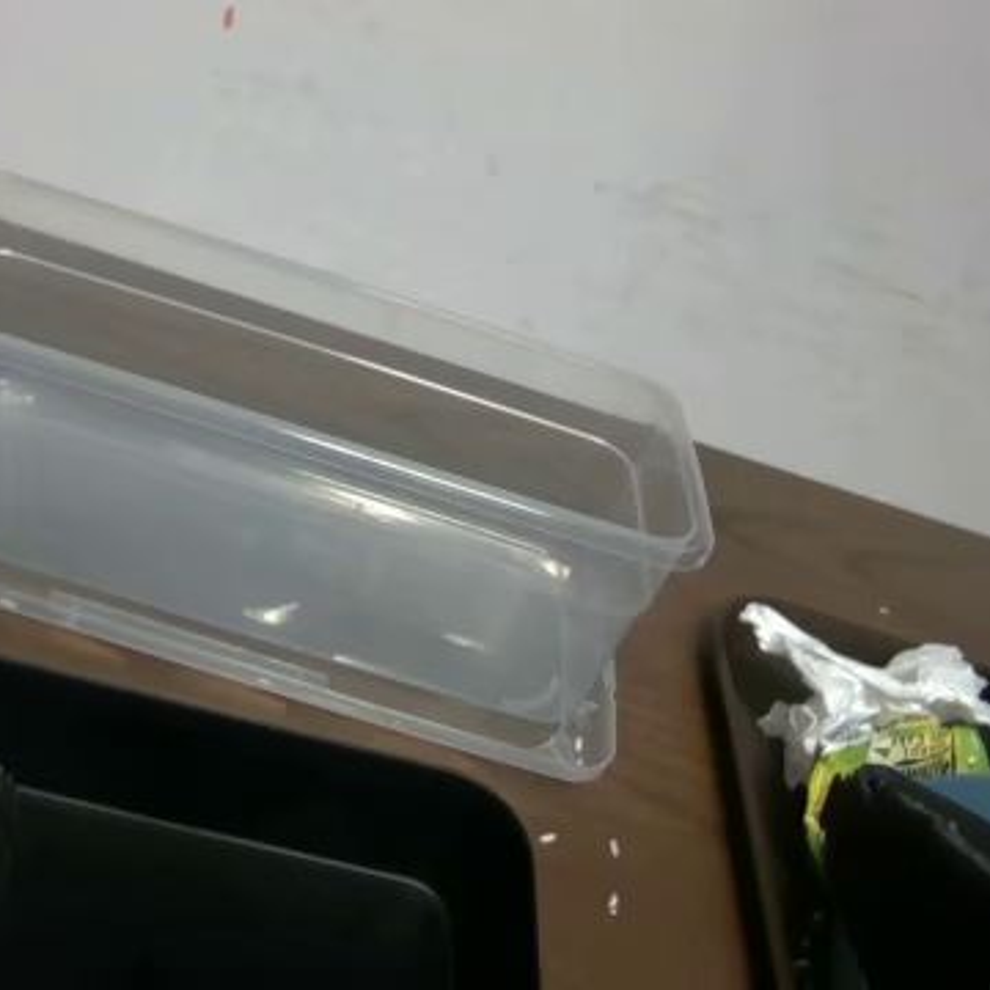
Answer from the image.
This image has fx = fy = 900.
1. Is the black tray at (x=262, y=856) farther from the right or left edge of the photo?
right
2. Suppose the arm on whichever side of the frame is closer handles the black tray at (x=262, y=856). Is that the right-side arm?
no
